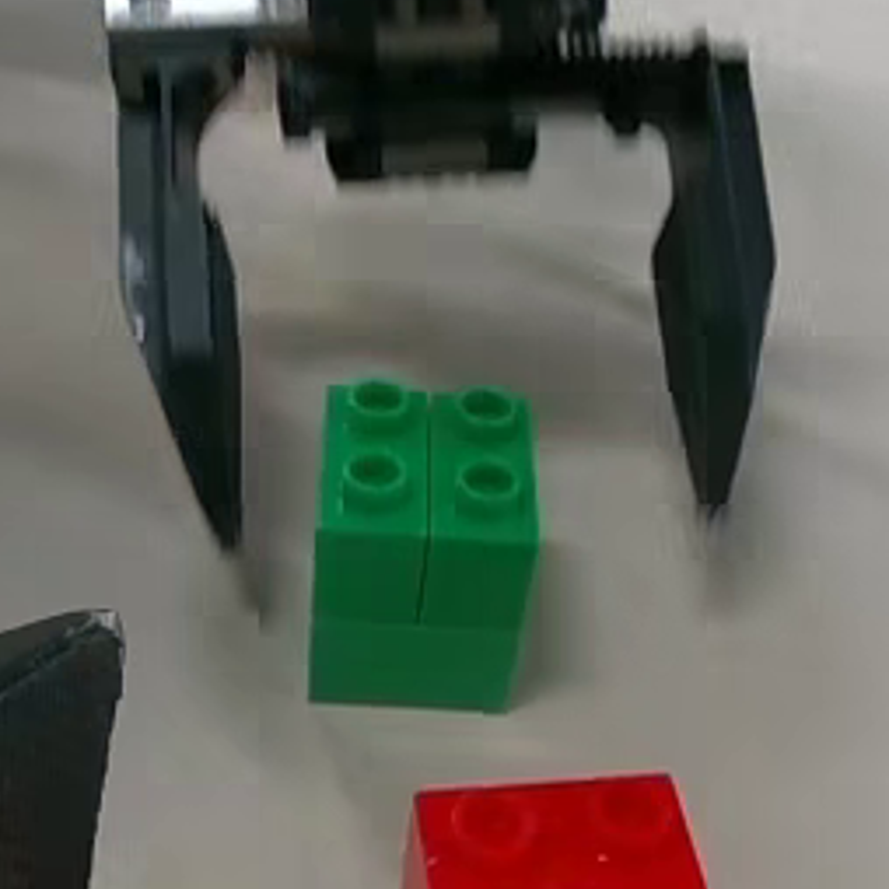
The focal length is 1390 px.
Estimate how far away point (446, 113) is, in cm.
22.7
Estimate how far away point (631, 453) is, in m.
0.256
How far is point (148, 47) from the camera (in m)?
0.210
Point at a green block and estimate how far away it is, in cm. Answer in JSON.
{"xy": [477, 575], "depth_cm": 19.6}
